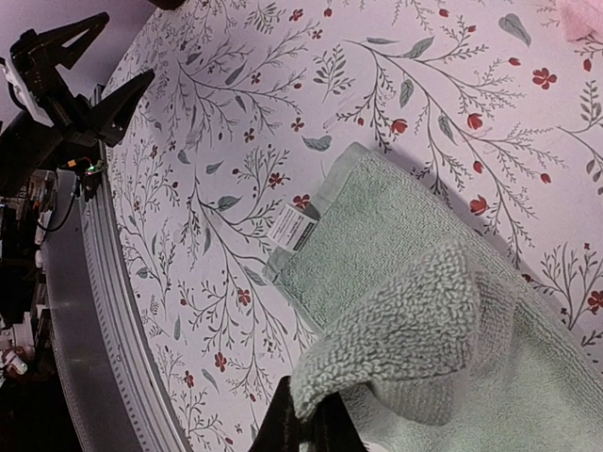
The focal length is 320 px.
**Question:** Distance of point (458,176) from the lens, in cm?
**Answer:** Maybe 18.4 centimeters.

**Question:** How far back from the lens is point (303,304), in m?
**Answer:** I'd say 0.224 meters.

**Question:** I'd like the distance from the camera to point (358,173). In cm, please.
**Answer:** I'd say 20.8 centimeters.

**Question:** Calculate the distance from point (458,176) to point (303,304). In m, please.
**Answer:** 0.136 meters

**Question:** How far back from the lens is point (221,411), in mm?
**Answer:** 274 millimeters from the camera.

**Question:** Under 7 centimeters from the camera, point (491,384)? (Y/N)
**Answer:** N

